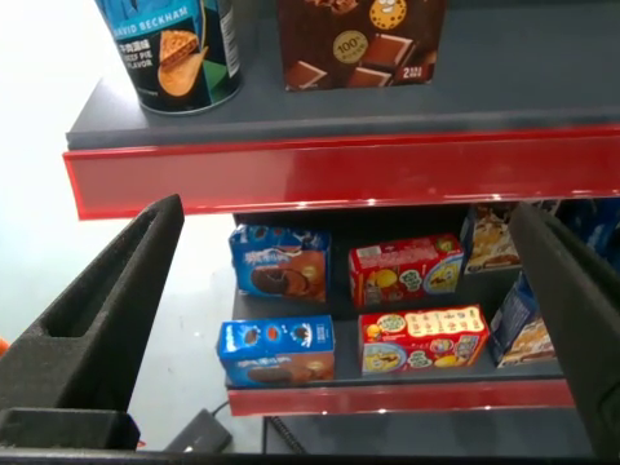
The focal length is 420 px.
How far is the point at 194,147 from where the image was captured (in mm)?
248

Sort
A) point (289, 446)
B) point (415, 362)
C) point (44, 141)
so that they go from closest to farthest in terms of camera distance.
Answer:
point (415, 362), point (289, 446), point (44, 141)

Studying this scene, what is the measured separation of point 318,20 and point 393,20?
40 millimetres

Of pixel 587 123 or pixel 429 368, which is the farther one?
pixel 429 368

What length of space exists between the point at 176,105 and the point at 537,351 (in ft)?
1.684

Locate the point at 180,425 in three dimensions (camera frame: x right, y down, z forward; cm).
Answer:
(-32.6, 48.5, 104.6)

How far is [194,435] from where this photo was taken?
100.0 centimetres

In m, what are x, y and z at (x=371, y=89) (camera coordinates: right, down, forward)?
(0.038, -0.088, 0.259)

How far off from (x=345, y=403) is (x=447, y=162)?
0.428 meters

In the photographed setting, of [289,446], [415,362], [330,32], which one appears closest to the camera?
[330,32]

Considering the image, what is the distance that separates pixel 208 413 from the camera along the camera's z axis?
1032mm

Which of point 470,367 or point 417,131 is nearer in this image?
point 417,131

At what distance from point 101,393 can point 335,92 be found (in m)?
0.223

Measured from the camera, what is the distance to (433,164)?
9.37 inches

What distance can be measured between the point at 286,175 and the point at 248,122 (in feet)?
0.125

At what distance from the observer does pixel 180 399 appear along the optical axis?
1082 millimetres

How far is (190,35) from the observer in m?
0.225

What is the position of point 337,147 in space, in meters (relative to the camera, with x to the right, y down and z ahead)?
(0.016, -0.048, 0.238)

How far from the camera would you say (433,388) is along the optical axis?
55.1 cm

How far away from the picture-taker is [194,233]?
1402mm

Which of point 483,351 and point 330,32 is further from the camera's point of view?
point 483,351

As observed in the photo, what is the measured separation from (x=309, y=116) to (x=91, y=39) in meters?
2.404

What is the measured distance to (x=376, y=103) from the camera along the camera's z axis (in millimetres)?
250
